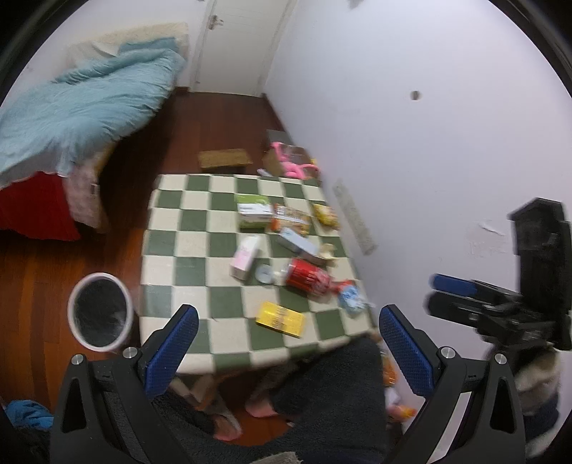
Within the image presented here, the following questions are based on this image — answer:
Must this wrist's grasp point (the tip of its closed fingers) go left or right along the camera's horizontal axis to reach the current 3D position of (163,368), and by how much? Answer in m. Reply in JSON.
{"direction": "left", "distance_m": 0.052}

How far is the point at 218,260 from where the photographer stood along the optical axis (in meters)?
0.510

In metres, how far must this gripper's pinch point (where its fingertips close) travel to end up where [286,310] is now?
0.370

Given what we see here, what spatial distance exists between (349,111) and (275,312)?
1107 mm

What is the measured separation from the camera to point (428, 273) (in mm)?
697

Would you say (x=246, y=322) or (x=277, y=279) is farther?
(x=277, y=279)

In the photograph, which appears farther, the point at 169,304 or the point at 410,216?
the point at 410,216

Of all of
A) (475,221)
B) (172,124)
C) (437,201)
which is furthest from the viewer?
(172,124)

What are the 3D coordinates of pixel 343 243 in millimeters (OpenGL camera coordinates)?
(176, -5, -683)

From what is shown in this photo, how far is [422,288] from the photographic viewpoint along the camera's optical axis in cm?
72.1

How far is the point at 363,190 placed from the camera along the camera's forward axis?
1.003 m

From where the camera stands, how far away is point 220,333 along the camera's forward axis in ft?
1.359

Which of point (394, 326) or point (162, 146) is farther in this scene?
point (162, 146)

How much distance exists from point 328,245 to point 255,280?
230 millimetres

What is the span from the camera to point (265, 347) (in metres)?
0.428

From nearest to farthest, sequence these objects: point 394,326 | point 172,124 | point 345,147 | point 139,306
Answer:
1. point 394,326
2. point 139,306
3. point 345,147
4. point 172,124

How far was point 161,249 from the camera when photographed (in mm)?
469

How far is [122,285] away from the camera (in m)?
0.517

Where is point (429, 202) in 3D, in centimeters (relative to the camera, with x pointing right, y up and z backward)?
(52.2, 14.7, -68.2)

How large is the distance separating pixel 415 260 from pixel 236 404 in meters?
0.888

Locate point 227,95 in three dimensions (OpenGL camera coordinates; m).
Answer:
(-0.745, 1.815, -2.199)

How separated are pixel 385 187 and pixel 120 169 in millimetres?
1563

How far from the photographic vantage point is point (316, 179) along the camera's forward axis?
1.350m

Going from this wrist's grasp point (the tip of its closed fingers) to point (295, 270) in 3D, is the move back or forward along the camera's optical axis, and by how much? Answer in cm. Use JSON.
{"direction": "forward", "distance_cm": 36.2}

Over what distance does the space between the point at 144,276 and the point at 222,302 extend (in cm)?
19.4

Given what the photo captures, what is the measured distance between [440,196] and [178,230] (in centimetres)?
84.5

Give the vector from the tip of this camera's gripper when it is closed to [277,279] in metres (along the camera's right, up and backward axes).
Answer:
(-0.025, -0.058, -0.405)
